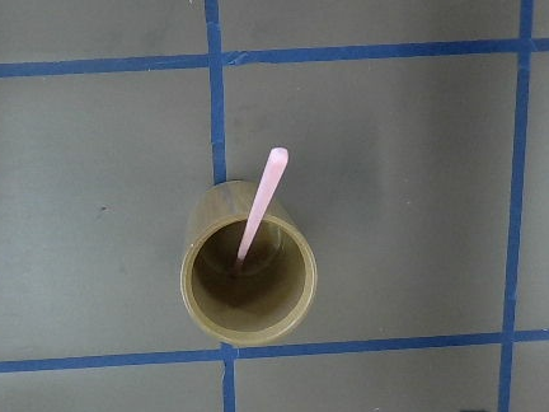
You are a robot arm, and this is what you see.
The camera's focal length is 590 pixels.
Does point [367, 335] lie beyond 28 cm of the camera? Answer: yes
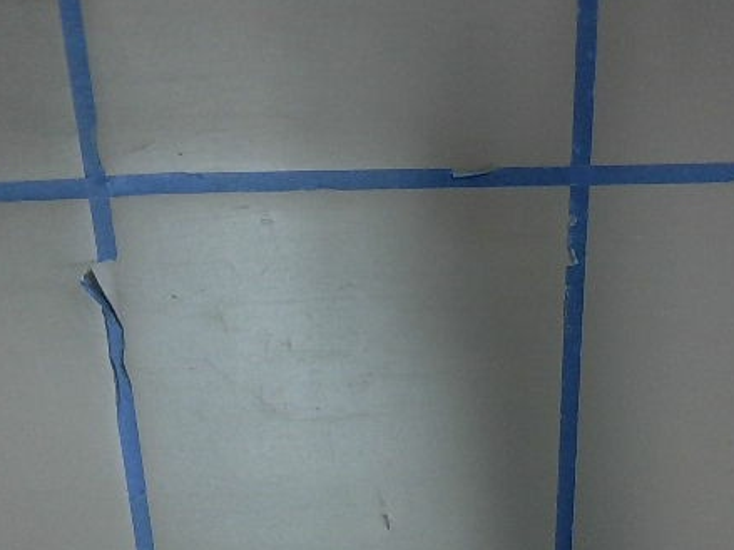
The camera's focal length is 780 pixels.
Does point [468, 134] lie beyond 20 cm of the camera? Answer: yes
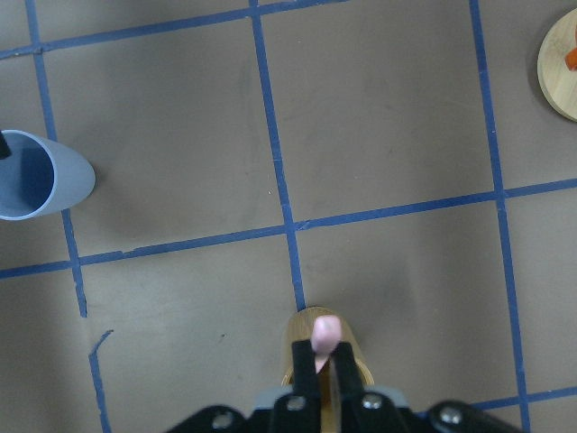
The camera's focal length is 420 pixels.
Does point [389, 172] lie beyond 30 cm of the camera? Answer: yes
